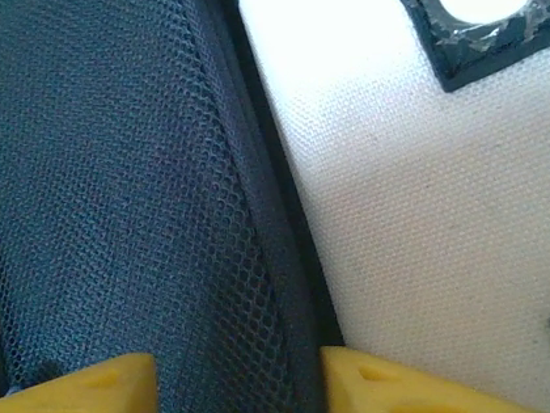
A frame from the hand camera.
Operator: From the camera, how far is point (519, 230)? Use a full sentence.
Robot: The depth of point (519, 230) is 77 millimeters.
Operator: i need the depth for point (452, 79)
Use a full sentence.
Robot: Point (452, 79) sits 81 millimeters from the camera.
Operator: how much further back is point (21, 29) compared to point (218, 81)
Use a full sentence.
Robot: Taking point (218, 81) as the reference, point (21, 29) is farther away by 32 millimeters.
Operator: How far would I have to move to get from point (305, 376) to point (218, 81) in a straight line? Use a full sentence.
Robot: Measured point to point, point (305, 376) and point (218, 81) are 56 millimeters apart.
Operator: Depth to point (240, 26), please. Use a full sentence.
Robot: The depth of point (240, 26) is 102 millimeters.
